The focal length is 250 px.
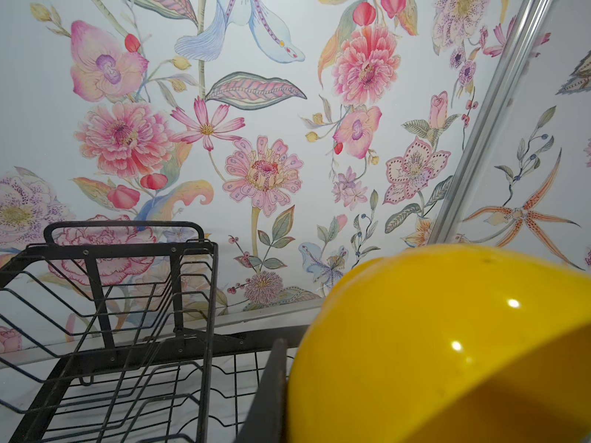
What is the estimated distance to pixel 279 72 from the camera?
0.398m

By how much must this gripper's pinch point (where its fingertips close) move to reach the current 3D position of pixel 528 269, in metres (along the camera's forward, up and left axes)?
(-0.040, 0.039, -0.052)

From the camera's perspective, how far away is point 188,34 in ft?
1.118

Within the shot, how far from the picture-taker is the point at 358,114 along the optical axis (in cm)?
47.1

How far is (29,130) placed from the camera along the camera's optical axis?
1.091 ft

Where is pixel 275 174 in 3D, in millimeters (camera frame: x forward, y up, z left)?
(476, 85, 37)

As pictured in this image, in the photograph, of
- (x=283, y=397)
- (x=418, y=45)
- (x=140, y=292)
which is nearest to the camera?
(x=283, y=397)

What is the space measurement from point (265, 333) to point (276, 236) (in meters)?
0.184

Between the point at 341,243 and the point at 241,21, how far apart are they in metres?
0.455

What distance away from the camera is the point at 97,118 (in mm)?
350

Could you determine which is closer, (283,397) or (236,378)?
(283,397)

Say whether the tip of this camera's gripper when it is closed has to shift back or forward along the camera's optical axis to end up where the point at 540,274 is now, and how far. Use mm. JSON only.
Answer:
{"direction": "back", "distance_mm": 41}

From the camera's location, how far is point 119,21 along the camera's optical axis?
313 millimetres

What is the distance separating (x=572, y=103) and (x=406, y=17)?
0.328 metres

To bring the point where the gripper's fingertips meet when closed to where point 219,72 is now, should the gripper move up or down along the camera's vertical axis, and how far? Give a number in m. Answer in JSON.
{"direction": "up", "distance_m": 0.259}

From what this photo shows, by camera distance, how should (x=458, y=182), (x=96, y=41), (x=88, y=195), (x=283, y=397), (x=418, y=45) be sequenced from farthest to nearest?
(x=458, y=182)
(x=418, y=45)
(x=88, y=195)
(x=96, y=41)
(x=283, y=397)

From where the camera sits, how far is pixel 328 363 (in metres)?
0.060

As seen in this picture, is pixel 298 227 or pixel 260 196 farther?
pixel 298 227

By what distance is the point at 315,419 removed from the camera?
0.058 m

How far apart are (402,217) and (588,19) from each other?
0.441m

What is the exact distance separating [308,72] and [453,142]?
38.1 cm

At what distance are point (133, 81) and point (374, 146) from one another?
1.399 ft

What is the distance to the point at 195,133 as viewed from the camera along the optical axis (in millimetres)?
399

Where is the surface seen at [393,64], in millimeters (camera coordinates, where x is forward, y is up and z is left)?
(447, 270, -180)

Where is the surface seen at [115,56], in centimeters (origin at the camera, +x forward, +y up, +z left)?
(32.7, 20.4, 23.7)

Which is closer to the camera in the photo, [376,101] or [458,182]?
[376,101]

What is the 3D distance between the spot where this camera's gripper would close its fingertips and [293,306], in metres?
0.539
